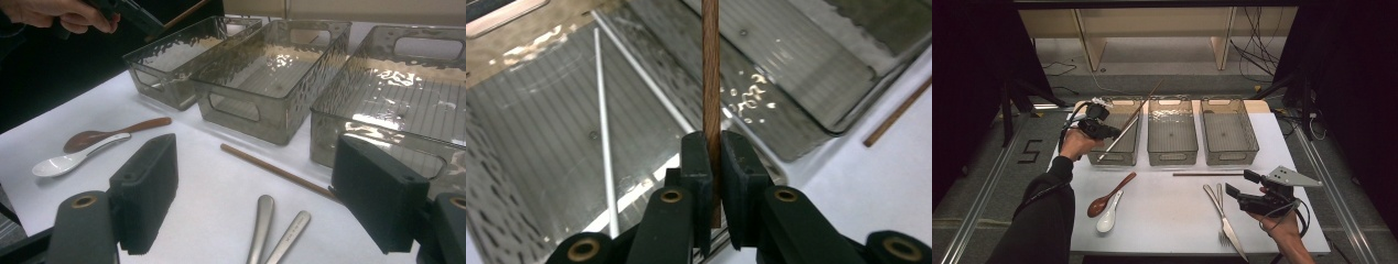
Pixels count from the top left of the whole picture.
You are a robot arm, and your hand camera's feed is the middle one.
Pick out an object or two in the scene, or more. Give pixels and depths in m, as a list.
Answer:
- chopstick (711, 62): 0.102 m
- pale thin stick (603, 127): 0.234 m

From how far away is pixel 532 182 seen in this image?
216 mm

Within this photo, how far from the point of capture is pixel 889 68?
288mm

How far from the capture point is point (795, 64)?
28.0 centimetres

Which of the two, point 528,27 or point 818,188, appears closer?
point 818,188

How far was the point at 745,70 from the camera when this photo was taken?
0.642ft

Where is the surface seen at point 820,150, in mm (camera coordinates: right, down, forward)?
(113, 17, 250)

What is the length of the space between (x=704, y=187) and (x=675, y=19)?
0.241 meters

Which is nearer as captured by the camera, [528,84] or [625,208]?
[625,208]

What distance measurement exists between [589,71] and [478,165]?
0.121 metres

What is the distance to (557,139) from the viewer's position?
23.0 cm

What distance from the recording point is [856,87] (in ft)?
0.907

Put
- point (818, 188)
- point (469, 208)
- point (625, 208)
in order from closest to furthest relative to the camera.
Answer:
1. point (469, 208)
2. point (625, 208)
3. point (818, 188)

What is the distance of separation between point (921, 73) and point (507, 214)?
1.328 ft

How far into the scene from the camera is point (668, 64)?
0.266 metres

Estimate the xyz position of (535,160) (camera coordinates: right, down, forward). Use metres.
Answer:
(-0.140, 0.024, 0.222)

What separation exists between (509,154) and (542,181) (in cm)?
4.0

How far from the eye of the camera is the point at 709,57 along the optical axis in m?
0.102
